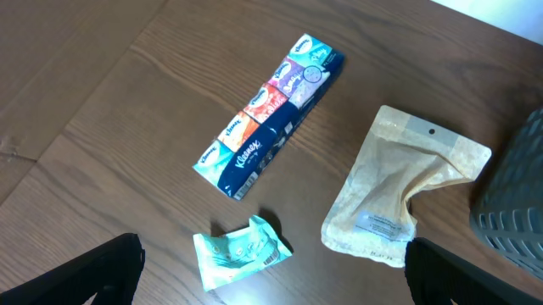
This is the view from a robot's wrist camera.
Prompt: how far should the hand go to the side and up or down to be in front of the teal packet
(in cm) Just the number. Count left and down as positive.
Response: +5.3, +22.0

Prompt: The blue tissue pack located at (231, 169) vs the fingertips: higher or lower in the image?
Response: higher

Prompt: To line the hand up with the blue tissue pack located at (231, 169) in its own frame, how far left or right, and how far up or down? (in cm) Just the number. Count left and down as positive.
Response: +5.7, +11.3

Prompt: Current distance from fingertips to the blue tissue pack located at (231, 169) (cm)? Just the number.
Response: 28.5

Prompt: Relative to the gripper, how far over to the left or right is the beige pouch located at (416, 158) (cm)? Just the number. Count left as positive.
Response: -19.6

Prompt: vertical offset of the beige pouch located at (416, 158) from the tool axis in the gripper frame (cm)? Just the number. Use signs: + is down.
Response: +9.9

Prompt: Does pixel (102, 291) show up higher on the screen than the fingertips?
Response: no

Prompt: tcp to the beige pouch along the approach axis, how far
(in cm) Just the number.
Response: 26.4

